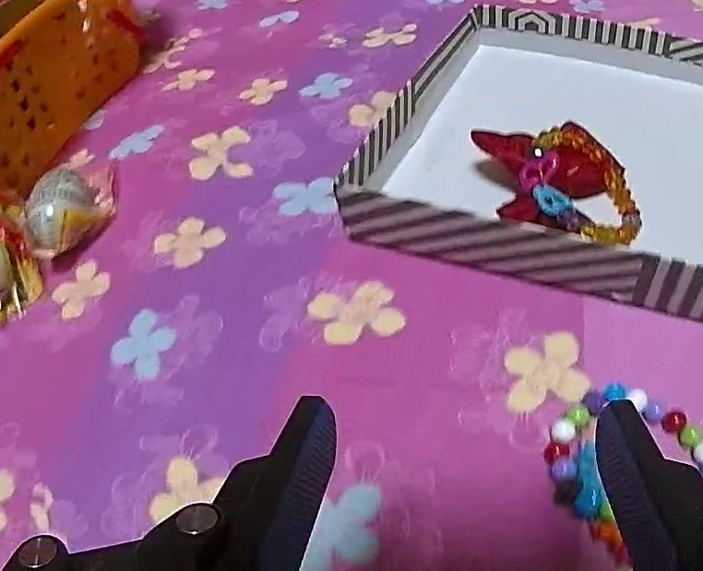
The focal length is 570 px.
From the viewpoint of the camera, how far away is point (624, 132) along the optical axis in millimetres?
316

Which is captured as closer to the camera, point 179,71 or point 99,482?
point 99,482

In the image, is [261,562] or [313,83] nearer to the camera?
[261,562]

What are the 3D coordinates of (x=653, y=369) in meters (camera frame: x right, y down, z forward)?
(0.127, 0.037, 0.215)

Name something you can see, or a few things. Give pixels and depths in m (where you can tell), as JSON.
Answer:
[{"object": "orange basket", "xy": [1, 89], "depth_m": 0.338}, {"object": "multicoloured bead bracelet", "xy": [684, 435]}, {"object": "amber bead bracelet", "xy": [564, 177]}, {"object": "striped tray", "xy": [545, 246], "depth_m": 0.232}]

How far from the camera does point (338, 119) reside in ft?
1.175

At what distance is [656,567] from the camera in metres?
0.069

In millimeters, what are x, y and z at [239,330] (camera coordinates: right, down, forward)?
(-54, 21, 270)

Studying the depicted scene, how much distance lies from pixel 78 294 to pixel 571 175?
0.931 ft

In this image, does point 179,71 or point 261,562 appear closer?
point 261,562

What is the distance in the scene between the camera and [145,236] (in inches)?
12.98

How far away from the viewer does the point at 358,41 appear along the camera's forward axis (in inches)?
17.80

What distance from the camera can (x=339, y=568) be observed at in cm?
18.9

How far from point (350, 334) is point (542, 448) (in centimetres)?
9.9

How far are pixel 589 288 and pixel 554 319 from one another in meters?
0.021

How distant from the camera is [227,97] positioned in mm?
427

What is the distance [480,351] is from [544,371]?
0.029m

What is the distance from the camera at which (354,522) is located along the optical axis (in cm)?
20.0
